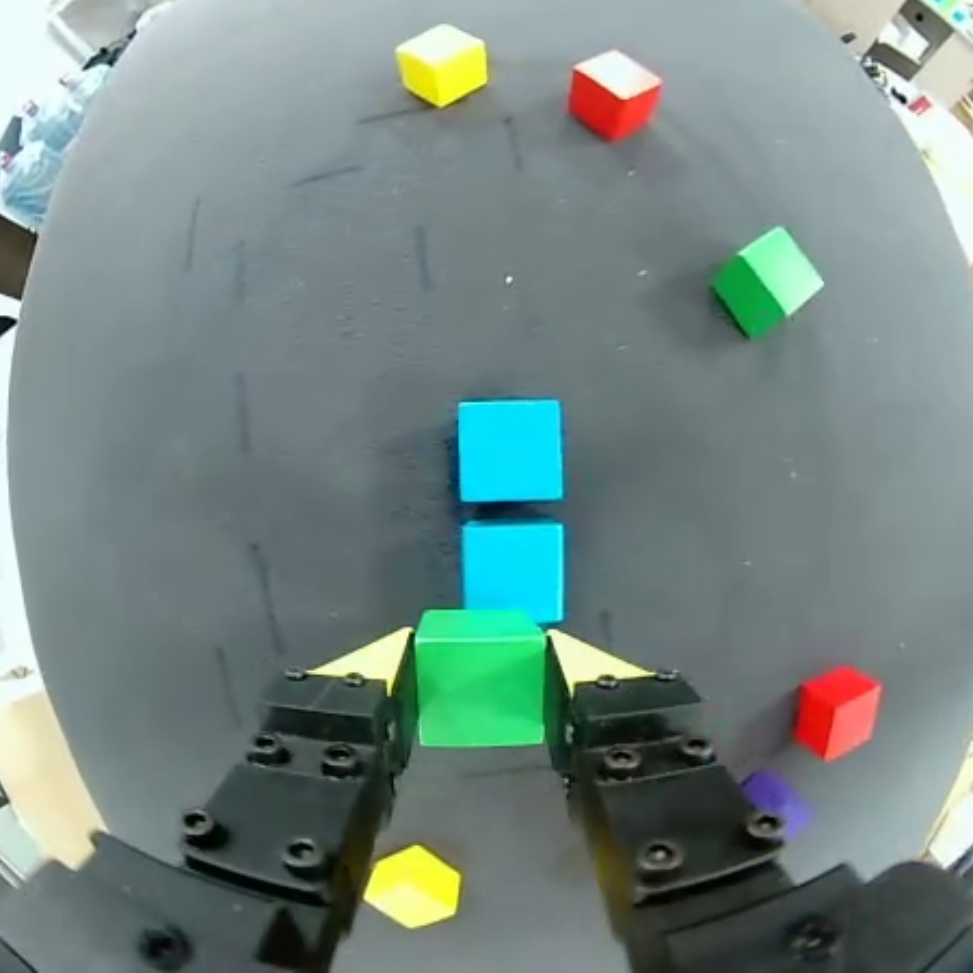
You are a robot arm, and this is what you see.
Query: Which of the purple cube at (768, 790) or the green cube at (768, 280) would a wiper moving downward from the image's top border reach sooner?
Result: The green cube
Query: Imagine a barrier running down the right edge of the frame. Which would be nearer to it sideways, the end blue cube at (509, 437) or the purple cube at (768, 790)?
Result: The purple cube
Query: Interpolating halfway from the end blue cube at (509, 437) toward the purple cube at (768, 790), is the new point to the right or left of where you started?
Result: Right
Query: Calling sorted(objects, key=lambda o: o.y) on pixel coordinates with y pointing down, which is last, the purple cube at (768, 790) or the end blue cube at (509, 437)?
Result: The purple cube
